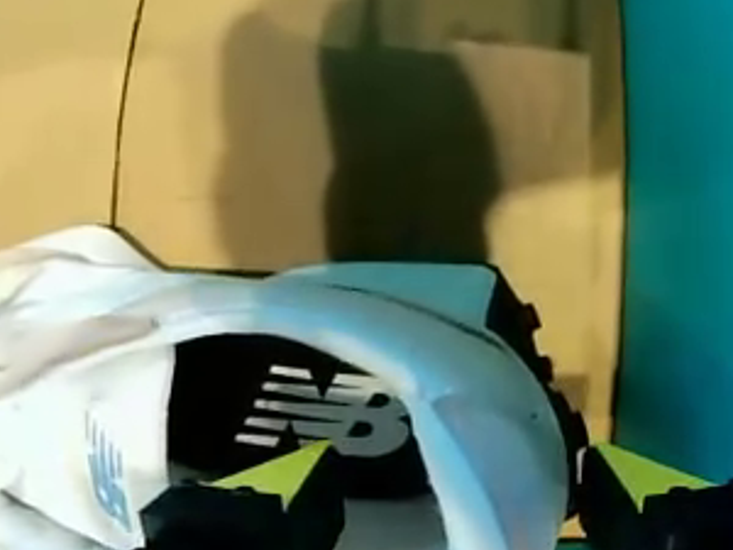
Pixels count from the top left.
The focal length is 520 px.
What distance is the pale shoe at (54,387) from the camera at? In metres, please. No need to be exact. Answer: ~0.10 m
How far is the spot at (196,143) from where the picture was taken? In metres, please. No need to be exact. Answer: ~0.19 m
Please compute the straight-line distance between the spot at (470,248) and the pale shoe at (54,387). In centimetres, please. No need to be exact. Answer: ~14 cm
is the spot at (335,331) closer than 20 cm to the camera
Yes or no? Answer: yes
